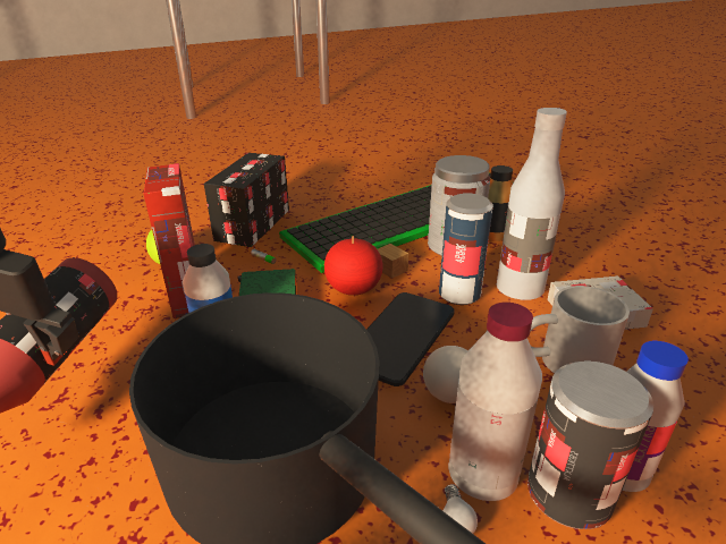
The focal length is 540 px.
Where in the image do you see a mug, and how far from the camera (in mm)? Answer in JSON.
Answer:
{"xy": [581, 334], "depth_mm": 550}

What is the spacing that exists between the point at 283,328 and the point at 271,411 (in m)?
0.085

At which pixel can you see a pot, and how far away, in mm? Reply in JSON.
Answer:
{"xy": [270, 406], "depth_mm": 539}

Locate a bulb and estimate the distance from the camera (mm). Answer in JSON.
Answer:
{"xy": [459, 509], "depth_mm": 421}

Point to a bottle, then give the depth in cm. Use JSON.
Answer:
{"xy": [533, 212], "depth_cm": 64.3}

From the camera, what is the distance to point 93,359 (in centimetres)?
60.2

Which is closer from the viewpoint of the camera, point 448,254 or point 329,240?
point 448,254

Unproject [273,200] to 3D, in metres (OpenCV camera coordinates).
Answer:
(-0.147, -0.118, 0.874)

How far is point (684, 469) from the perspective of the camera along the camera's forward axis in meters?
0.490

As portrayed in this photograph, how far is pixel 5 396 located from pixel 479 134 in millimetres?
1101

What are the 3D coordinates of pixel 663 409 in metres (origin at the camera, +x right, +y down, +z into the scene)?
(0.221, 0.102, 0.421)

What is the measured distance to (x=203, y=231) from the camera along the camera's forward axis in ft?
2.865

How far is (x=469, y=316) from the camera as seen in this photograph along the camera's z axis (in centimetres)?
67.6

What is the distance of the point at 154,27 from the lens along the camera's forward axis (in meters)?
2.439

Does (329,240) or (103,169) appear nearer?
(329,240)

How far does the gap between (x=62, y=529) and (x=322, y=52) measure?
1.321 metres

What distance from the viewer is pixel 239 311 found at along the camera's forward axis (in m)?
0.516

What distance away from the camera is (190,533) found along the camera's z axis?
420 mm

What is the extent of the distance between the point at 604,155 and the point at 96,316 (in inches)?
39.95

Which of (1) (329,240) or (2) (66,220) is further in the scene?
(2) (66,220)

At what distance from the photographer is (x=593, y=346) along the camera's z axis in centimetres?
55.3
